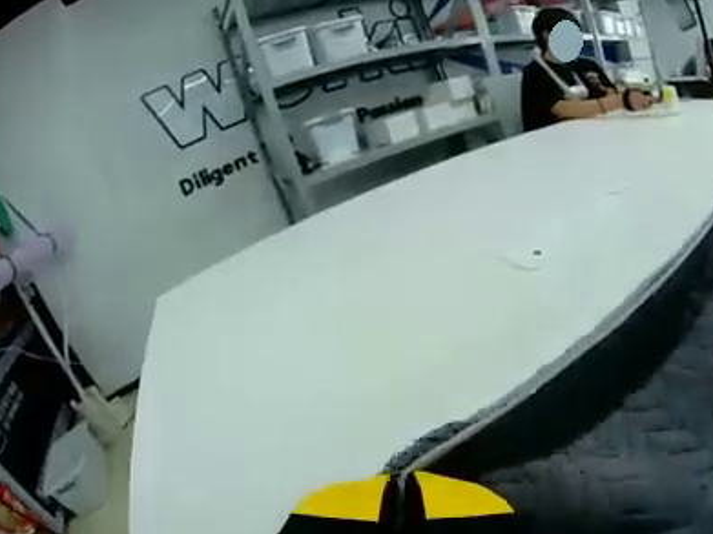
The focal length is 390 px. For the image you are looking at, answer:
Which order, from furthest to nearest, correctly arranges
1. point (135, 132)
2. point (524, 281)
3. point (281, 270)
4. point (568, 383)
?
point (135, 132) > point (281, 270) > point (524, 281) > point (568, 383)

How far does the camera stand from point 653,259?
0.311 metres

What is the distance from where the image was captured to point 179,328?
0.585 m

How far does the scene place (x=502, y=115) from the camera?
1711 millimetres

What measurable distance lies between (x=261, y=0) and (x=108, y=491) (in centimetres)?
270.7

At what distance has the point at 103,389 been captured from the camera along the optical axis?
2112 mm

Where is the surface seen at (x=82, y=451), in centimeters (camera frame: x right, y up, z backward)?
(-139.8, -84.8, -140.2)

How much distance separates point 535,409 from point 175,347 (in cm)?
50.4

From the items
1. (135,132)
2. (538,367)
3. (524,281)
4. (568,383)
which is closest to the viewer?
(568,383)

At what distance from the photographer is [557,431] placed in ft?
0.561

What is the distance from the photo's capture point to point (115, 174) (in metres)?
2.028

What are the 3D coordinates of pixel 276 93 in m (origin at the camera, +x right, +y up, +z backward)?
(-0.559, 1.172, -2.396)

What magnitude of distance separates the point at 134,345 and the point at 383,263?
2.349 metres

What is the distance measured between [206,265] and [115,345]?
0.833 metres

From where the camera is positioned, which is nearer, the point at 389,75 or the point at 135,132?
the point at 135,132

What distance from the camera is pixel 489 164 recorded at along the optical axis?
0.858 m

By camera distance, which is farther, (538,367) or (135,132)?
(135,132)

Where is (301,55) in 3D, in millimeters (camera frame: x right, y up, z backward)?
(-315, 1135, -1843)

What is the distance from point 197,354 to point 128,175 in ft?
7.008

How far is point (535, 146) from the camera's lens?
91.1cm

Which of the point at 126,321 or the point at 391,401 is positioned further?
the point at 126,321

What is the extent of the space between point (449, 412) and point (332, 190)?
2469 millimetres

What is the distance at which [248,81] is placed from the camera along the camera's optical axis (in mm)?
2234
